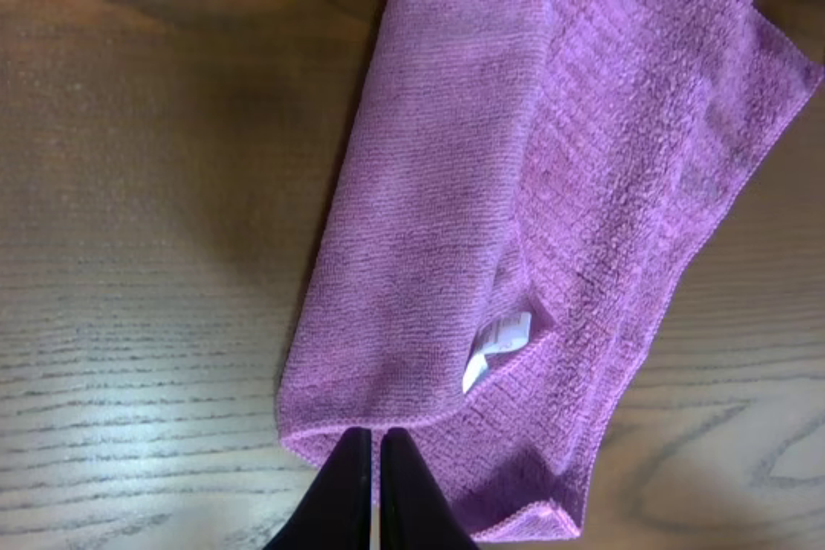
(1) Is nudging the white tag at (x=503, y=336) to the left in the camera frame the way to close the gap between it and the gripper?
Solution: yes
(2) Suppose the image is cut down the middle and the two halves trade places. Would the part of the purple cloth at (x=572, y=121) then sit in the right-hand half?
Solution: no
